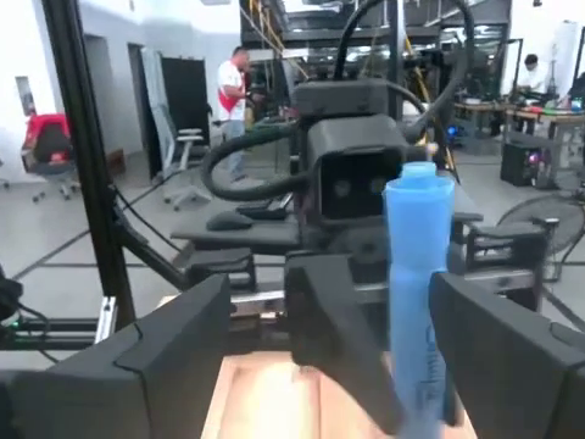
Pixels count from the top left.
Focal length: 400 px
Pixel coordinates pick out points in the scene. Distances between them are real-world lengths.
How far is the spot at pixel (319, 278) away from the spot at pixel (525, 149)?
about 16.9 feet

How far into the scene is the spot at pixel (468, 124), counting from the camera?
about 19.2 feet

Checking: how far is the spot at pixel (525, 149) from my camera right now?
about 14.8 feet

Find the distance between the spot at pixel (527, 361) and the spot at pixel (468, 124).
about 21.3 feet

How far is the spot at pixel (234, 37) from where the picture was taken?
about 16.6 feet

